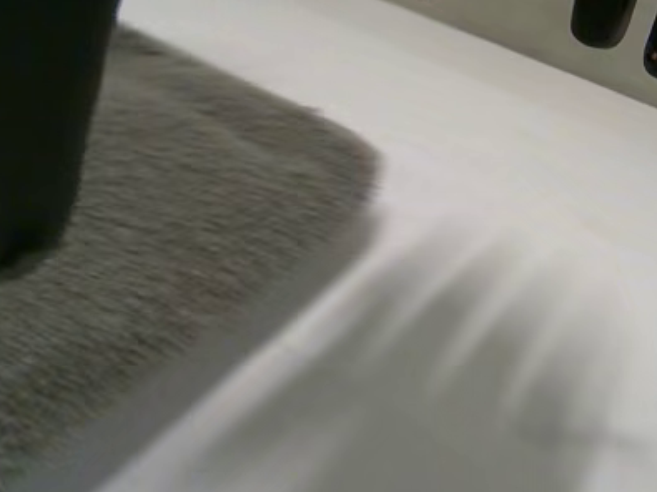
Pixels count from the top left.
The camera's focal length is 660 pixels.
Has the point at (x=153, y=491) got more than 4 in of space between it and the camera? Format: JSON
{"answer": true}
Camera distance of the towel at pixel (x=74, y=333), in inches? Format: JSON
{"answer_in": 8.1}
Give me the direct distance from the towel at pixel (x=74, y=333) to the point at (x=528, y=25). Give it in inches. Format: JSON
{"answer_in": 23.5}
The point at (x=333, y=276) to the point at (x=153, y=491), how far, in inches? Format: JSON
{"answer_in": 4.4}
Between the point at (x=280, y=344) and the point at (x=604, y=117), what's the distance, in inches? Format: JSON
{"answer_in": 16.7}
